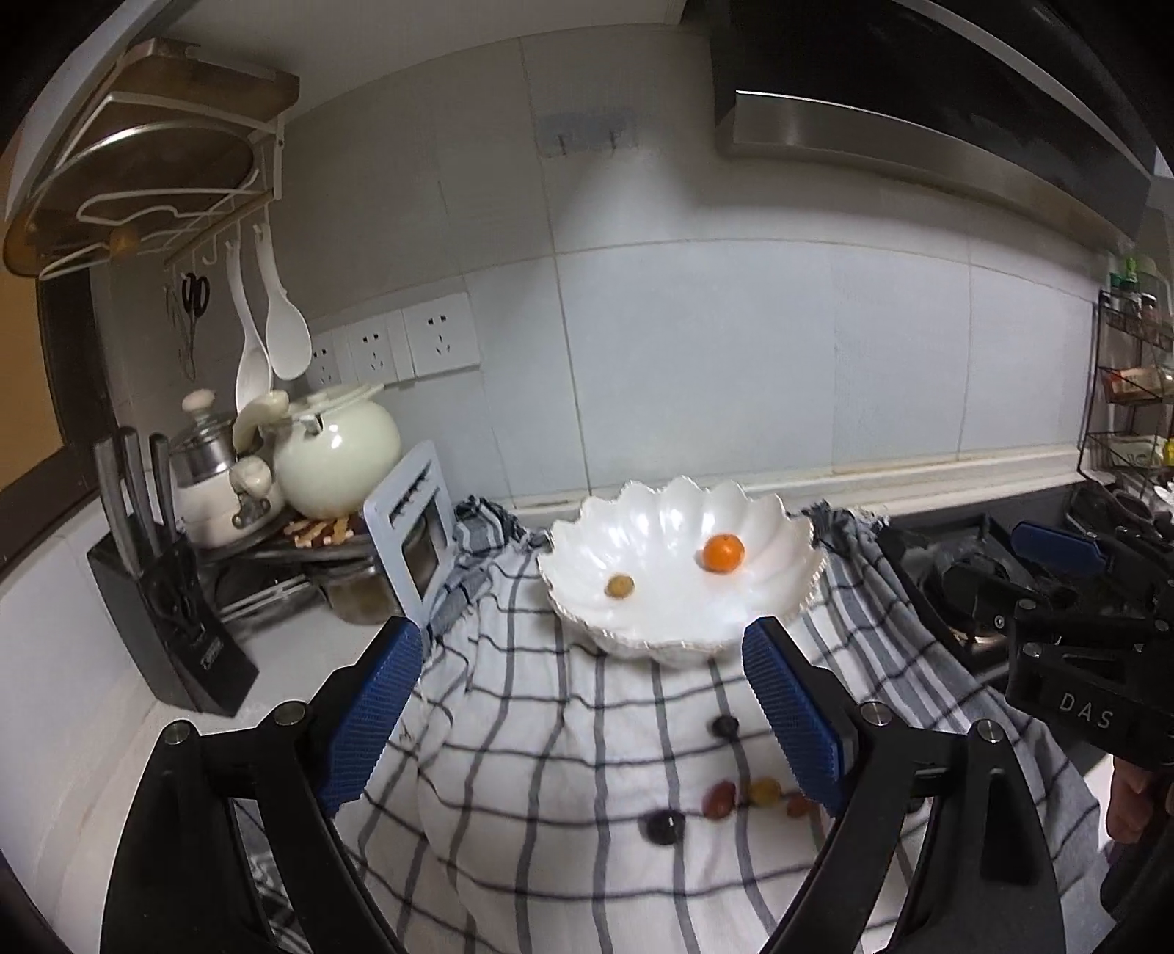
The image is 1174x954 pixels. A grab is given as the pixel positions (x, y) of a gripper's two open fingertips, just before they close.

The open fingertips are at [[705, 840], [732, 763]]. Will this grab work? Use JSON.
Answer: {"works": true}

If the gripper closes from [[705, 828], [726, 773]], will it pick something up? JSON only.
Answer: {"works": true}

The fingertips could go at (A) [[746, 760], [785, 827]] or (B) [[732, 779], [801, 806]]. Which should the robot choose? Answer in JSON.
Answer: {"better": "A", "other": "blocked"}

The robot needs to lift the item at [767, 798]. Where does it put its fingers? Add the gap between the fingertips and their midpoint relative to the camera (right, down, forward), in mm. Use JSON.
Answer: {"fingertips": [[757, 772], [773, 815]], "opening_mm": 39, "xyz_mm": [130, 208, 249]}

